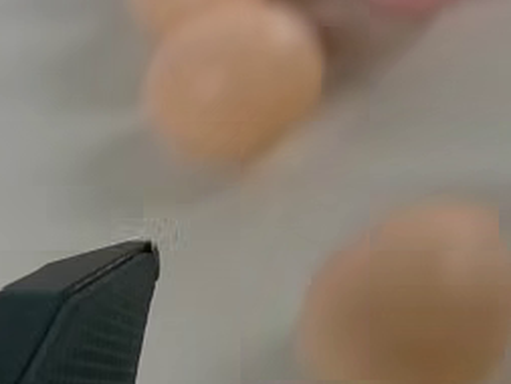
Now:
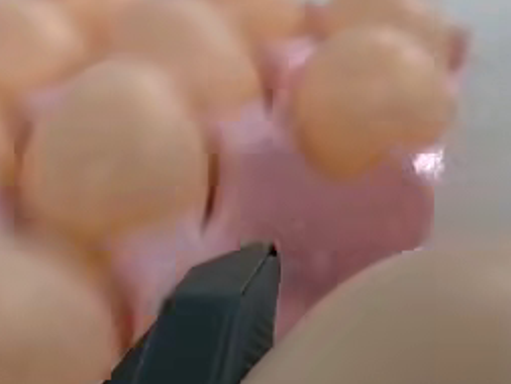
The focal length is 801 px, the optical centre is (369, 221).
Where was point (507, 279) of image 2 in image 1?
moved
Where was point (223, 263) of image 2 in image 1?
on the gripper
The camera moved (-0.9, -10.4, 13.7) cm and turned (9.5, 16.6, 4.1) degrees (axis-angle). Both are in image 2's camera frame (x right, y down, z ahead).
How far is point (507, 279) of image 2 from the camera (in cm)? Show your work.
Same point in image 1: it moved, so can't triangulate
Estimated depth ≈ 6.8 cm
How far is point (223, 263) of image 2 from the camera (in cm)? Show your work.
Same point in image 1: it moves with the camera, so can't triangulate
Estimated depth ≈ 9.0 cm
